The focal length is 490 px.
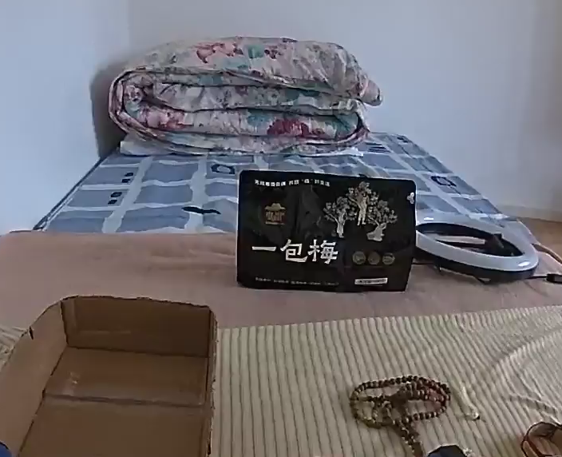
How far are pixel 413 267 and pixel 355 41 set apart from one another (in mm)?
1253

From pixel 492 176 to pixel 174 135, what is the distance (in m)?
1.368

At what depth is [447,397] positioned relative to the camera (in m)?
0.447

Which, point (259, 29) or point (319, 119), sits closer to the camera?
point (319, 119)

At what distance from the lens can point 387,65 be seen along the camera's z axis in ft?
5.825

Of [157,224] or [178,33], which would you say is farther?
[178,33]

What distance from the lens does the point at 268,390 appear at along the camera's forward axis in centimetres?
45.3

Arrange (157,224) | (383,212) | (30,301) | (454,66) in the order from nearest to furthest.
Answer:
(30,301) < (383,212) < (157,224) < (454,66)

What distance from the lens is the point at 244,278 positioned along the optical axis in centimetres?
64.0

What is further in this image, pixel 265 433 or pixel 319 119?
pixel 319 119

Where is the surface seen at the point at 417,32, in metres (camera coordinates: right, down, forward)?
(0.535, -0.757, 1.735)

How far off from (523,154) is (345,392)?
186.4 cm

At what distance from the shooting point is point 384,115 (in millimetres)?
1847

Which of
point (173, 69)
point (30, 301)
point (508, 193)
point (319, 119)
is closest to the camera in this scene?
point (30, 301)

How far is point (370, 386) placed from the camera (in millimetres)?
463

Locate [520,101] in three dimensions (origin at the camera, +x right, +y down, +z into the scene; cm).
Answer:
(101.6, -55.9, 186.1)

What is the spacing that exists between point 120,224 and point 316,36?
1187 mm

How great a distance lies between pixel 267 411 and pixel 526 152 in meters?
1.941

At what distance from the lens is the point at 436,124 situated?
187.7 centimetres

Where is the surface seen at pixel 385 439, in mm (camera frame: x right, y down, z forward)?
(96, 181, 399)

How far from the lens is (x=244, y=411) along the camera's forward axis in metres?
0.421

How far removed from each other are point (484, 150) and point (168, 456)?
191.0cm

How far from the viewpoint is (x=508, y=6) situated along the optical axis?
170.7cm
